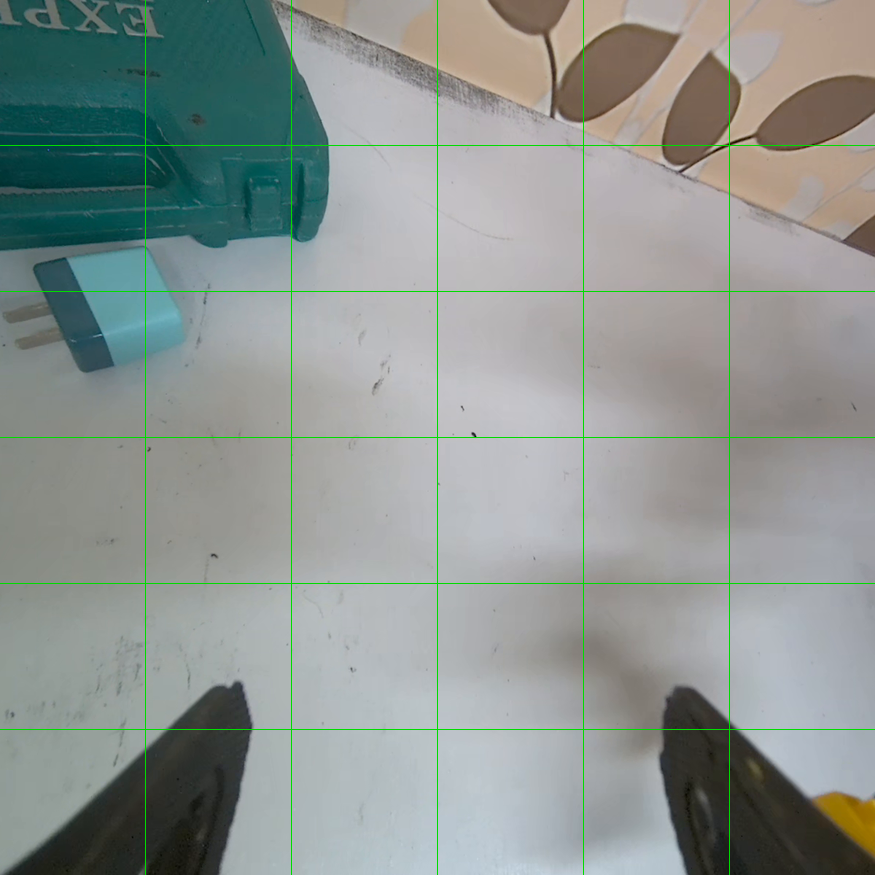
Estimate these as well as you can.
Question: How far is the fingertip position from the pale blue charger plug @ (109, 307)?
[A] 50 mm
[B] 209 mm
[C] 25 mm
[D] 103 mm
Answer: B

